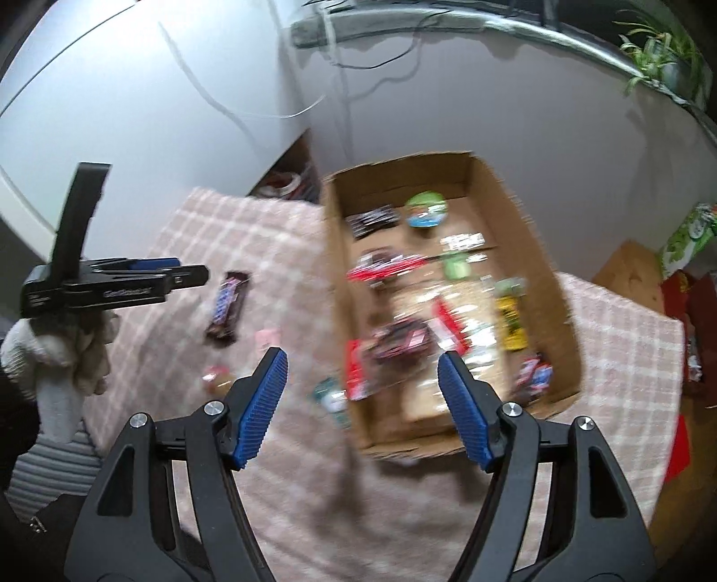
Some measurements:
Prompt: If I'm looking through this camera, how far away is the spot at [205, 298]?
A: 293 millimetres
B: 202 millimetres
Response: A

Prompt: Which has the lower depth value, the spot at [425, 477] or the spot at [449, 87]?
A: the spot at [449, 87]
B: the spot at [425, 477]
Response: B

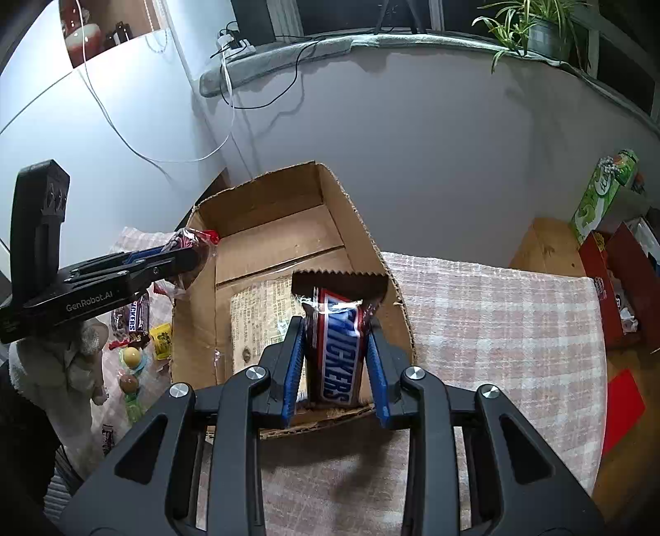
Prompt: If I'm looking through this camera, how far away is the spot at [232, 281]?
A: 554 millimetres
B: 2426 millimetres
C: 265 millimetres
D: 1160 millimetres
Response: C

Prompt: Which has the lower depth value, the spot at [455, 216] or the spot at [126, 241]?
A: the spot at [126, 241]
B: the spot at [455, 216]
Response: A

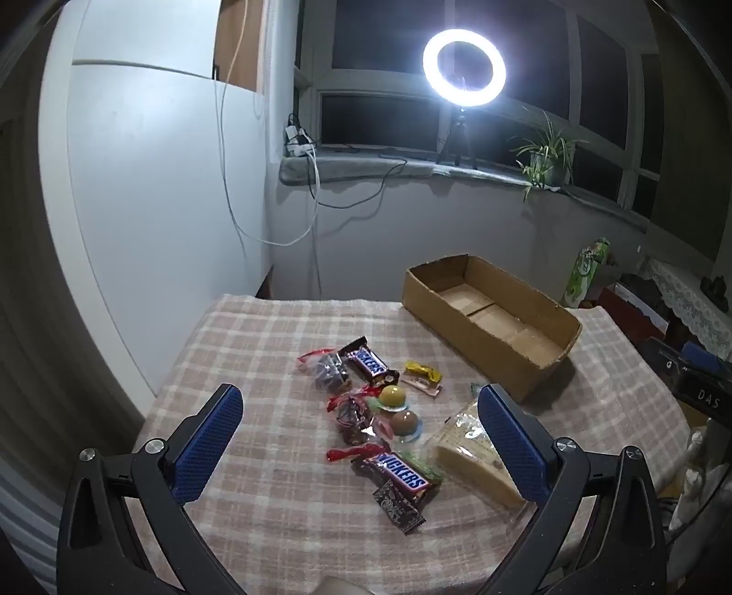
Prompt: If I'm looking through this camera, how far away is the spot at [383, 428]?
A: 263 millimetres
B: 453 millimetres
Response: A

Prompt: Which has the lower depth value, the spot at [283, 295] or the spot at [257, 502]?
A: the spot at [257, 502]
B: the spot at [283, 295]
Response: A

